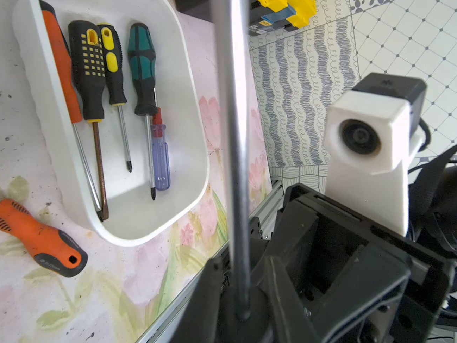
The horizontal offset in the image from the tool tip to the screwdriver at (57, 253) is 154 mm to the left.
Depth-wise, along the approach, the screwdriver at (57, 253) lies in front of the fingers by 73 mm.
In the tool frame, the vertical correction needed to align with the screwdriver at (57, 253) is 82 mm down.
